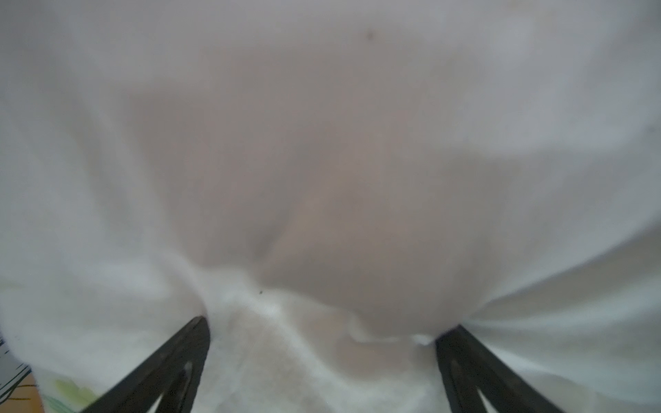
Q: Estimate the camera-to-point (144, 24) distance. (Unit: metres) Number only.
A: 0.081
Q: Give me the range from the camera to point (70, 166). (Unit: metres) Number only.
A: 0.103
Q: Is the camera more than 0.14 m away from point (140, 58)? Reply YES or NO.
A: NO.
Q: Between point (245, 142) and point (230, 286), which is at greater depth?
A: point (230, 286)
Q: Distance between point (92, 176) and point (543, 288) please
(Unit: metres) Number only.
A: 0.192
